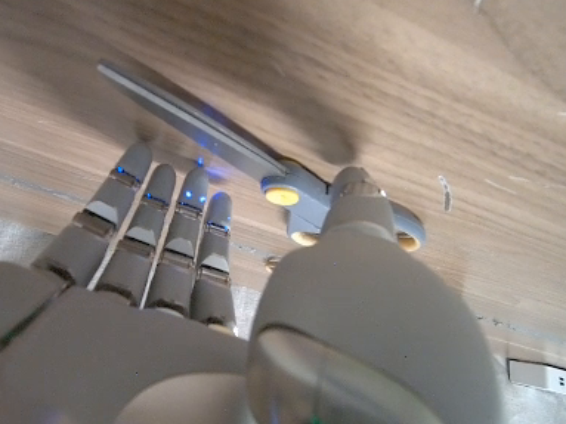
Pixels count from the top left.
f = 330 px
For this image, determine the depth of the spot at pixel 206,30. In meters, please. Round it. 0.10 m.
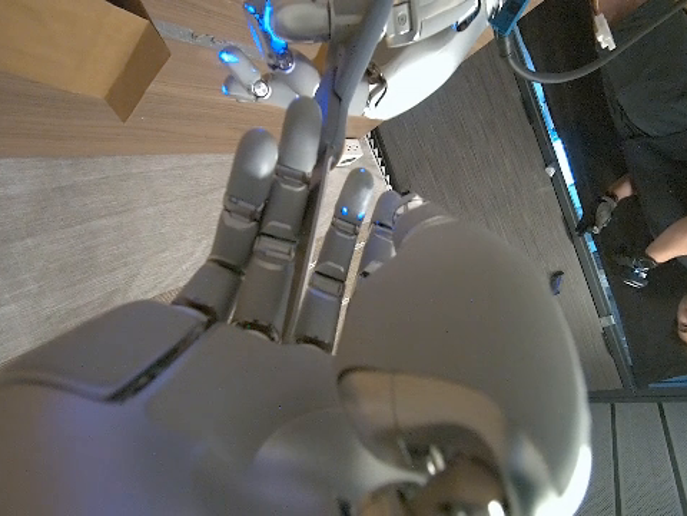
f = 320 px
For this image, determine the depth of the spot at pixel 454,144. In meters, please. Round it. 2.08 m.
